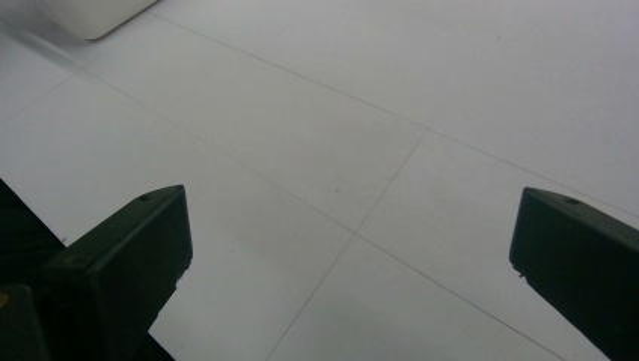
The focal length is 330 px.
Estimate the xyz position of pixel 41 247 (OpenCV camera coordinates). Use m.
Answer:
(-0.181, 0.044, 0.212)

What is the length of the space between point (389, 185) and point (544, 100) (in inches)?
5.11

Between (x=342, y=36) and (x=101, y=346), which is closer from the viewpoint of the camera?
(x=101, y=346)

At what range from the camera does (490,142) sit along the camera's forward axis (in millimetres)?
215

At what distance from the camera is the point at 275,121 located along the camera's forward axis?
247mm

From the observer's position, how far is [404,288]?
0.570 feet

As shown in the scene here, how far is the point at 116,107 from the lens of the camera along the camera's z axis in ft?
0.902

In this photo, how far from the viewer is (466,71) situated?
0.822 feet

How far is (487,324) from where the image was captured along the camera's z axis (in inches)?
6.30

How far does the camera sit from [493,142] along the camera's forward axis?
21.4 centimetres

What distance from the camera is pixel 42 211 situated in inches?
8.95

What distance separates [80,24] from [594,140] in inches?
17.13

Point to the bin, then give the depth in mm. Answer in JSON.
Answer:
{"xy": [92, 17], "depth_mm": 312}

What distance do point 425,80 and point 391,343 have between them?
0.187 metres

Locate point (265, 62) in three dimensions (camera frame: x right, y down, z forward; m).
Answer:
(-0.046, -0.102, 0.284)

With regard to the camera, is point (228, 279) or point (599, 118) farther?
point (599, 118)

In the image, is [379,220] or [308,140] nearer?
[379,220]

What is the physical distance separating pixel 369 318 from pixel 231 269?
0.082 meters
